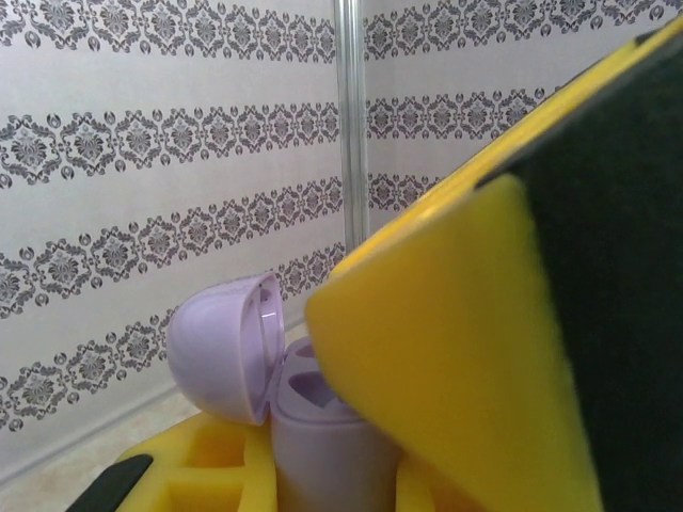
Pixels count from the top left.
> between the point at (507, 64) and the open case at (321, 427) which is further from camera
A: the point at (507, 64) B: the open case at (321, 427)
A
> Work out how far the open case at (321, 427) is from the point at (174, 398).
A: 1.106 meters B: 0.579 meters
B
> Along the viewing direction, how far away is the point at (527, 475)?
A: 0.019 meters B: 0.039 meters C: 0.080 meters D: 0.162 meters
B
